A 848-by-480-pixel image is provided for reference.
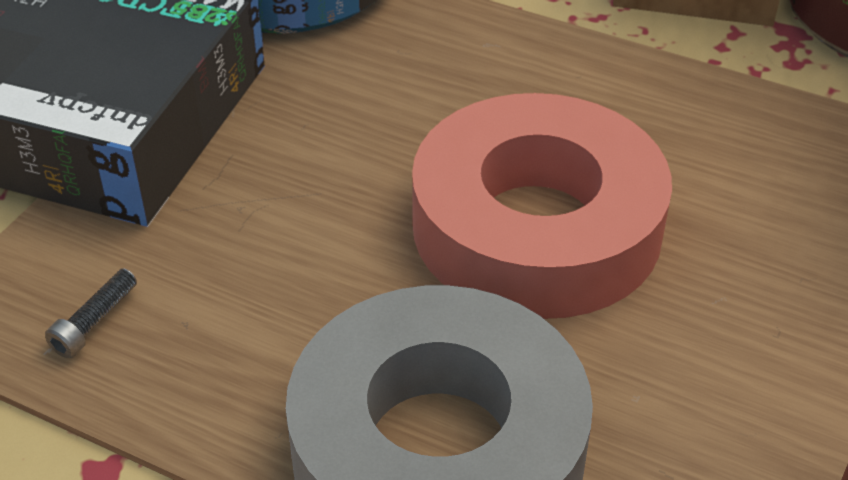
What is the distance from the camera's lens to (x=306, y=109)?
384mm

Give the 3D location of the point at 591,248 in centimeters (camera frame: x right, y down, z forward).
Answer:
(4.1, 0.2, 31.5)

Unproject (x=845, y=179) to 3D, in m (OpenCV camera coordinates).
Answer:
(0.120, -0.017, 0.362)

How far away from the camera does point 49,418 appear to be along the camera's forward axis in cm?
30.3

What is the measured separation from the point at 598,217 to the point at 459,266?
0.037 meters

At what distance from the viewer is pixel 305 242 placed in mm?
344

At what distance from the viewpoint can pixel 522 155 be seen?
351 millimetres

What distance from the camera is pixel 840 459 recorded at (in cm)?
29.4

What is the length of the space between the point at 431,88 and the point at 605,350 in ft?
0.371

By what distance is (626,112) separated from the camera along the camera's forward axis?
0.383 metres

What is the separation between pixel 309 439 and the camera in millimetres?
274

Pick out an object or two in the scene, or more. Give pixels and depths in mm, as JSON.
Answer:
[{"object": "bolt", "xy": [88, 315], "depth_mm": 316}]

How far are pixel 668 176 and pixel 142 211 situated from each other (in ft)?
0.460

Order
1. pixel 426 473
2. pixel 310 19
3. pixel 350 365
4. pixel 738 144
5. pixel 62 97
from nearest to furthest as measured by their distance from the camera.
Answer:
pixel 426 473 < pixel 350 365 < pixel 62 97 < pixel 738 144 < pixel 310 19

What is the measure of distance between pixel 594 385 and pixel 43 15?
191 millimetres

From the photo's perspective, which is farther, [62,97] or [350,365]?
[62,97]

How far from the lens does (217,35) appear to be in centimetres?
36.2

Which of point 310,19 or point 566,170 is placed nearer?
point 566,170
